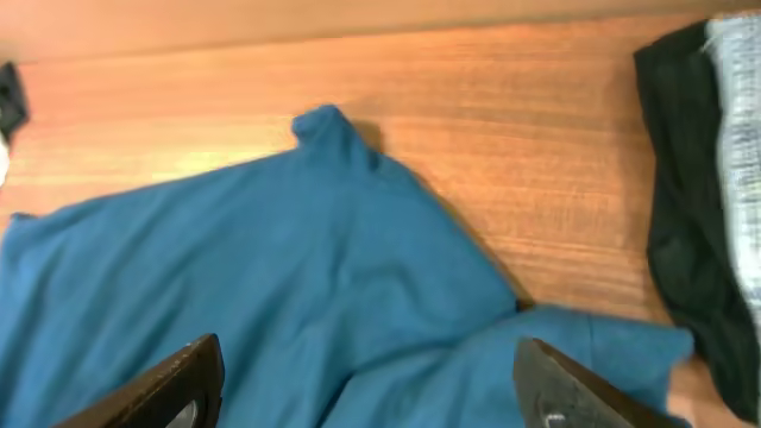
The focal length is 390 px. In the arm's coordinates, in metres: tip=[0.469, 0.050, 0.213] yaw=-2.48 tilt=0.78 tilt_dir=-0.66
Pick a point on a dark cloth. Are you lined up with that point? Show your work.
Dark cloth: pixel (683, 238)
Where the gripper would land if it went straight down: (446, 345)
Offset right in the image ~ 0.162 m
Offset up in the image ~ 0.069 m
Image right, in the arm's axes = (cos(yaw), sin(yaw)) = (cos(-2.48), sin(-2.48)) = (-0.789, -0.614)
Image up, in the arm's axes = (-sin(yaw), cos(yaw)) = (0.614, -0.789)
Move = offset right * image right + offset up * image up = 0.162 * (-0.789, -0.614) + 0.069 * (0.614, -0.789) = (-0.085, -0.154) m
Target = tip + move = (0.469, 0.050) + (-0.085, -0.154) = (0.384, -0.104) m
Distance to move = sqrt((-0.085)**2 + (-0.154)**2) = 0.176 m
Lined up (within 0.02 m)? 0.176 >= 0.02, so no
